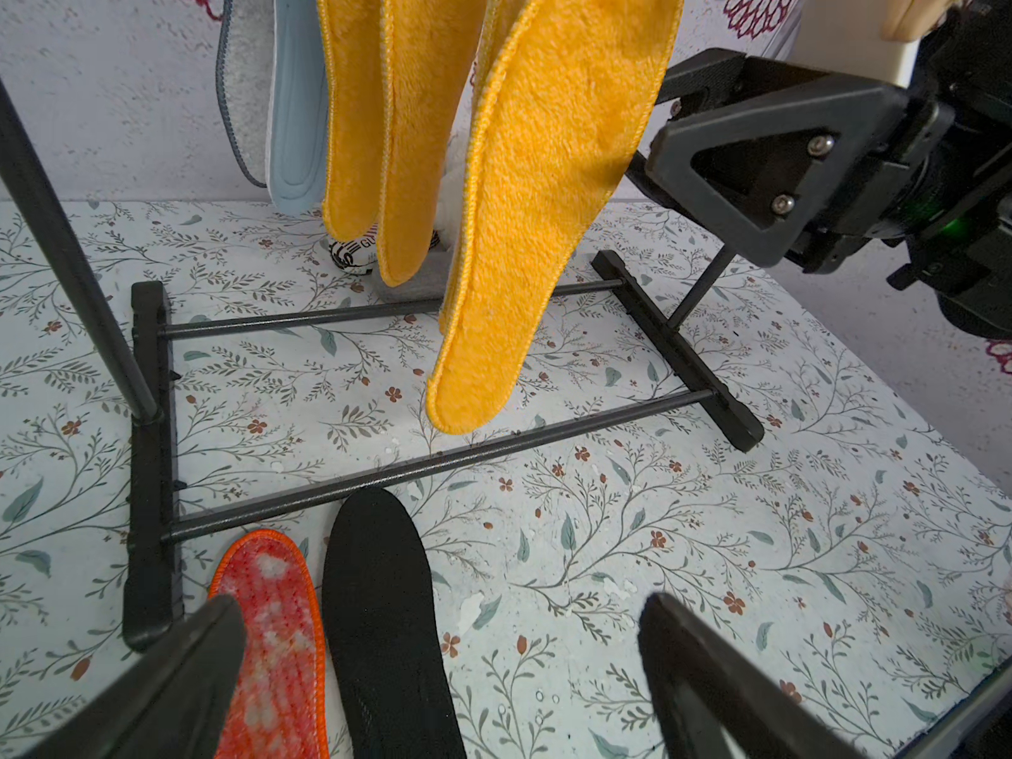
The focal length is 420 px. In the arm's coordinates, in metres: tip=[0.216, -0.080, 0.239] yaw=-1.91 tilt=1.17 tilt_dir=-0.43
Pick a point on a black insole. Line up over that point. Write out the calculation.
Black insole: at (388, 625)
Where the gripper would land: (383, 700)
Offset right in the image ≈ -0.001 m
Offset up in the image ≈ 0.040 m
Image right, in the arm's axes = (cos(yaw), sin(yaw)) = (cos(-1.91), sin(-1.91)) = (-0.333, -0.943)
Image up, in the arm's axes = (-sin(yaw), cos(yaw)) = (0.943, -0.333)
Move = offset right × image right + offset up × image up = -0.001 × (-0.333, -0.943) + 0.040 × (0.943, -0.333) = (0.038, -0.012) m
New position = tip + move = (0.216, -0.080) + (0.038, -0.012) = (0.254, -0.092) m
Distance to move = √(0.038² + (-0.012)²) = 0.040 m
Lined up to begin with (within 0.02 m)? 0.040 ≥ 0.02, so no
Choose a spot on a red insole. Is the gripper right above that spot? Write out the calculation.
Red insole: at (269, 644)
Where the gripper would land: (383, 700)
Offset right in the image ≈ -0.039 m
Offset up in the image ≈ -0.004 m
Image right, in the arm's axes = (cos(yaw), sin(yaw)) = (cos(-1.91), sin(-1.91)) = (-0.333, -0.943)
Image up, in the arm's axes = (-sin(yaw), cos(yaw)) = (0.943, -0.333)
Move = offset right × image right + offset up × image up = -0.039 × (-0.333, -0.943) + (-0.004) × (0.943, -0.333) = (0.009, 0.038) m
New position = tip + move = (0.216, -0.080) + (0.009, 0.038) = (0.225, -0.042) m
Distance to move = √(0.009² + 0.038²) = 0.039 m
Lined up (within 0.02 m)? 0.039 ≥ 0.02, so no
